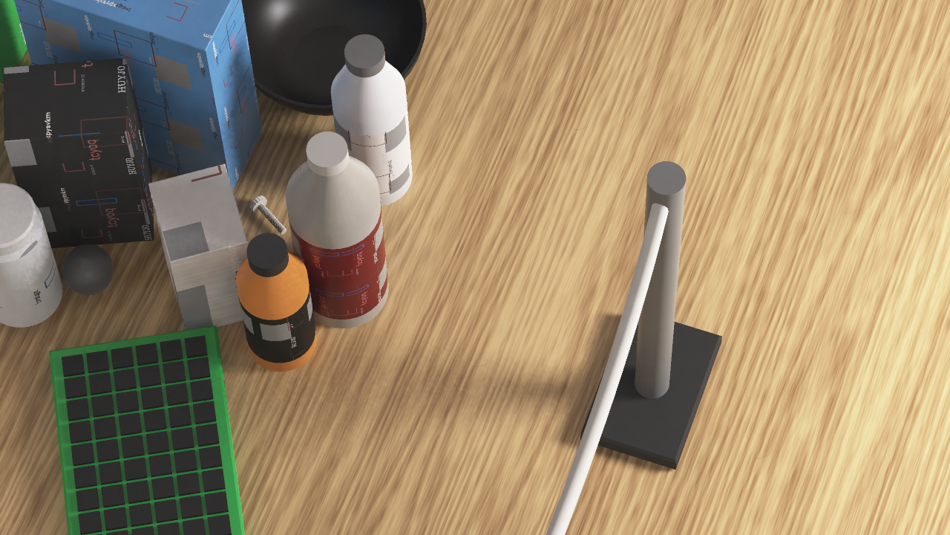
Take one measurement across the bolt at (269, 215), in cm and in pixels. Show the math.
Physical size ≈ 3.7 cm
Opposite edges: (254, 200), (286, 231)
Apparent size = √((286 − 254)² + (231 − 200)²) = 45 px
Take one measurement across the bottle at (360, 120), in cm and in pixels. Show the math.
Physical size ≈ 5.6 cm
Opposite edges: (334, 123), (407, 116)
Apparent size = √((407 − 334)² + (123 − 116)²) = 73 px
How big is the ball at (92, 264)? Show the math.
Physical size ≈ 3.9 cm
Opposite edges: (70, 287), (106, 251)
Apparent size = √((106 − 70)² + (287 − 251)²) = 51 px
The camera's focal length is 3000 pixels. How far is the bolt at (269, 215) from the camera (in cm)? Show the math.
Distance from the camera = focal length × physical size / apparent size = 3000 × 3.7 / 45 = 246.7 cm
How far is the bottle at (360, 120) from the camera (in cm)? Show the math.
Distance from the camera = focal length × physical size / apparent size = 3000 × 5.6 / 73 = 230.1 cm
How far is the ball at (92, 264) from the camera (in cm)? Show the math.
Distance from the camera = focal length × physical size / apparent size = 3000 × 3.9 / 51 = 229.4 cm
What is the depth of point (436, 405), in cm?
229.5
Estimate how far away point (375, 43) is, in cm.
223.5
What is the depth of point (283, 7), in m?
2.45
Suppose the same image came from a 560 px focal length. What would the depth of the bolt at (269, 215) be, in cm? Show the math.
Distance from the camera = focal length × physical size / apparent size = 560 × 3.7 / 45 = 46.0 cm
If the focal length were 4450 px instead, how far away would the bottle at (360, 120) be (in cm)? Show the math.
Distance from the camera = focal length × physical size / apparent size = 4450 × 5.6 / 73 = 341.4 cm
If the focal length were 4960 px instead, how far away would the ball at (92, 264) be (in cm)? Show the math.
Distance from the camera = focal length × physical size / apparent size = 4960 × 3.9 / 51 = 379.3 cm
